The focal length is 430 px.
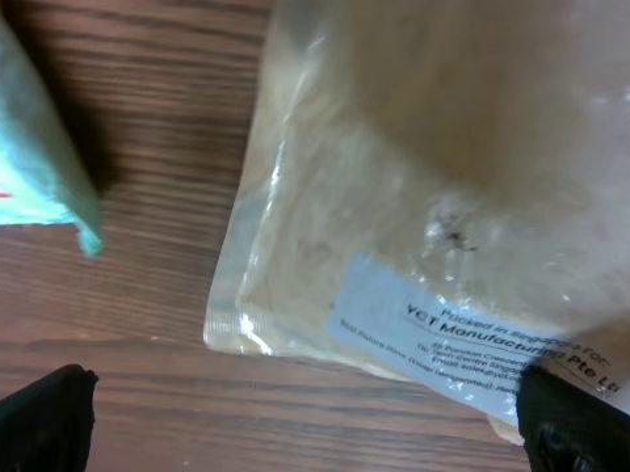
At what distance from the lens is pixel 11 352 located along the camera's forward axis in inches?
7.39

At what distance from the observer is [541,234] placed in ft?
0.362

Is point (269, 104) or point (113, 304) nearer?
point (269, 104)

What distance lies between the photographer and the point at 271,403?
0.557ft

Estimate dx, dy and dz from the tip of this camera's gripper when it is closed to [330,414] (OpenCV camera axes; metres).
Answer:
(0.006, 0.036, 0.072)

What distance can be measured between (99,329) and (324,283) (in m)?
0.099

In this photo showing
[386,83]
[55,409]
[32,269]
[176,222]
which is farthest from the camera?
[32,269]

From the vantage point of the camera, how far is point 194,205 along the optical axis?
0.129 m

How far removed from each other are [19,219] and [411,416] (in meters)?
0.142

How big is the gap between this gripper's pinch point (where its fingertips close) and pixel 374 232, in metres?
0.046

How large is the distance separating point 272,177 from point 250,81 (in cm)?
2.6

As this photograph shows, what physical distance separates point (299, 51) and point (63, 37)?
64mm

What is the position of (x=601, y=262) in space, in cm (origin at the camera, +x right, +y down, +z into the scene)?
(7.5, 0.7, 11.0)

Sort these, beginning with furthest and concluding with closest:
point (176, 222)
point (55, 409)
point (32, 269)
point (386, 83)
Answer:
1. point (32, 269)
2. point (176, 222)
3. point (386, 83)
4. point (55, 409)

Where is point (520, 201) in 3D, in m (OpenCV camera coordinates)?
(0.052, -0.009, 0.107)

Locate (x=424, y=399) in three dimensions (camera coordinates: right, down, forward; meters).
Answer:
(0.039, 0.058, 0.152)

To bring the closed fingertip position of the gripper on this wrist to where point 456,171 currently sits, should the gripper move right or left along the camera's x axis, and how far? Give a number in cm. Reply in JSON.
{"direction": "right", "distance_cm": 3.6}

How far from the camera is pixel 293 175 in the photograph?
11.6 cm

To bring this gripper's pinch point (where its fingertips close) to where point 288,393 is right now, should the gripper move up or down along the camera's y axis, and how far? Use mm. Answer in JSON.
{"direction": "down", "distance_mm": 27}

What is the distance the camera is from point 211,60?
4.17 inches

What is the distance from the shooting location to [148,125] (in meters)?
0.118

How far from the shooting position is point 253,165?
11.8 cm

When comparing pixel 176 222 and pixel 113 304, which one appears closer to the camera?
pixel 176 222

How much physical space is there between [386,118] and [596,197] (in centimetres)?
5.5

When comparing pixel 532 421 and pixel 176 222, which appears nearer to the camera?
pixel 532 421

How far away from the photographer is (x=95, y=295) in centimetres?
15.8

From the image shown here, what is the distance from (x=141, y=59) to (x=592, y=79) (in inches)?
4.24
